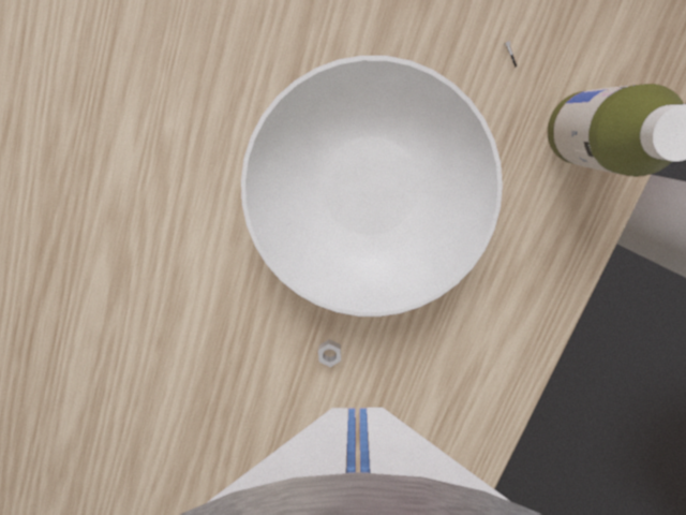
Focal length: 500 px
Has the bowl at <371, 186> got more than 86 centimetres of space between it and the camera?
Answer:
No.
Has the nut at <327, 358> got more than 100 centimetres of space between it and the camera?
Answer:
No.
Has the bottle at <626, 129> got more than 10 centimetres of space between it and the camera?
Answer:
Yes.
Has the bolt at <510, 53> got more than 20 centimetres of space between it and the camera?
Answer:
Yes.
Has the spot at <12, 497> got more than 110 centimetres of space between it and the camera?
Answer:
No.
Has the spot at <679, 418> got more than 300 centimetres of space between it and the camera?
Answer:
No.
